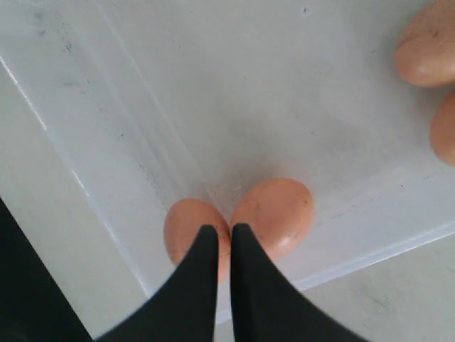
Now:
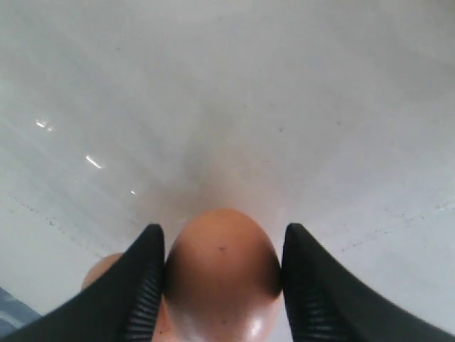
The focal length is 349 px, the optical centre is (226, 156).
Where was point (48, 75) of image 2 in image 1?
[196, 142]
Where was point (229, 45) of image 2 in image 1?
[291, 144]
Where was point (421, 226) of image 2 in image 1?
[372, 255]
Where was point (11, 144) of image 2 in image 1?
[152, 175]
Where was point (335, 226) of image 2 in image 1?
[327, 251]
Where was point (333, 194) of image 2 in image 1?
[328, 229]
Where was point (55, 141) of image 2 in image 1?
[180, 177]
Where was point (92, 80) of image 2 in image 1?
[218, 148]
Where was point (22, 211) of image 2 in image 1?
[131, 220]
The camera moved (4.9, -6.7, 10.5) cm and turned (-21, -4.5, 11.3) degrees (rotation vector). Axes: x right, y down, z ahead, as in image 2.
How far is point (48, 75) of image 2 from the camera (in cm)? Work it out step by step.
In image 1: (196, 142)
Lens distortion: small
Without the rotation = (196, 142) rotated by (21, 4.5, -11.3) degrees = (207, 11)
Disparity in x = 207 - 48 = 159 px
Pixels from centre = 207 - 226 = -19 px
Depth = (focal length · move right - pixels from centre · move ahead) / disparity = (349 · 4.9 - (-19) · 10.5) / 159 = (1710.1 - (-199.5)) / 159 = 1909.6 / 159 = 12.0 cm
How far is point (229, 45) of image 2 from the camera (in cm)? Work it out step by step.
In image 1: (291, 144)
Lens distortion: small
Without the rotation = (291, 144) rotated by (21, 4.5, -11.3) degrees = (310, -10)
Disparity in x = 310 - 229 = 81 px
Pixels from centre = 310 - 226 = 84 px
Depth = (focal length · move right - pixels from centre · move ahead) / disparity = (349 · 4.9 - 84 · 10.5) / 81 = (1710.1 - 882) / 81 = 828.1 / 81 = 10.2 cm
